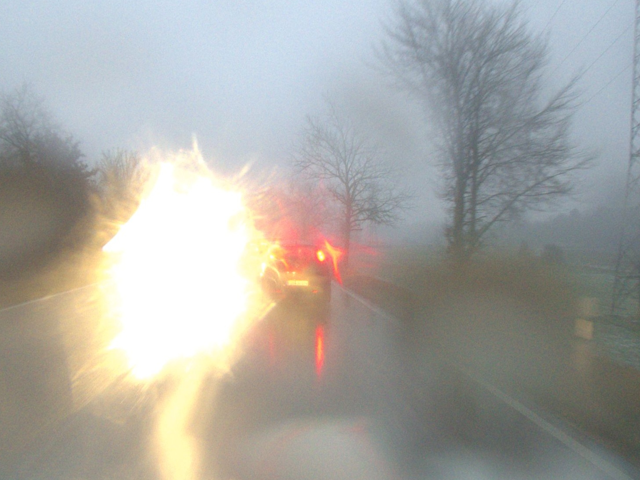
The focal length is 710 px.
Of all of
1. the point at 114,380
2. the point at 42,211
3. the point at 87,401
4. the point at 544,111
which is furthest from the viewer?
the point at 42,211

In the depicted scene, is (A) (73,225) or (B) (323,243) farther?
(A) (73,225)

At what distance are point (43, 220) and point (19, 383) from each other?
2471 cm

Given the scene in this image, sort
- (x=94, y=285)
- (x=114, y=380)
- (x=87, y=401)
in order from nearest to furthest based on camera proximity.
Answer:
(x=87, y=401) → (x=114, y=380) → (x=94, y=285)

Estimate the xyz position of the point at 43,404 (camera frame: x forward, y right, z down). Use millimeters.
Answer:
(6344, -2517, 1431)

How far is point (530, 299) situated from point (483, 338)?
285 cm

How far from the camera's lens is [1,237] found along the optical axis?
84.8 ft

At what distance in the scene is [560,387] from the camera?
7273mm

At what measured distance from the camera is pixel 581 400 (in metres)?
6.68

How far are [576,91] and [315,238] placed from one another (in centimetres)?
1312

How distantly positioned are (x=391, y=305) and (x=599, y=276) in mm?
8937

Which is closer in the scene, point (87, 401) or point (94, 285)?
point (87, 401)

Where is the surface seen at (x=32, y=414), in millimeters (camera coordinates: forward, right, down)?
(6130, -2535, 1468)

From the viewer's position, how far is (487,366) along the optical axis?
8.76 meters

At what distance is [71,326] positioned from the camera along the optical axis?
38.6 feet

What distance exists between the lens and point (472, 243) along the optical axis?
25227 millimetres

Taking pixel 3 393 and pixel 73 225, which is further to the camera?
pixel 73 225

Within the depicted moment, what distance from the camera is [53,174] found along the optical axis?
38.6 metres

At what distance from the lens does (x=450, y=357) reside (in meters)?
9.42

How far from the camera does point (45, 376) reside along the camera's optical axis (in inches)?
293

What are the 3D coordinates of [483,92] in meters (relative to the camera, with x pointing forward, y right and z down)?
(22.51, 5.13, -4.44)

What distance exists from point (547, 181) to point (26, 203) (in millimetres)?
21617

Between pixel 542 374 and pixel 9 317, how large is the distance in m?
9.75
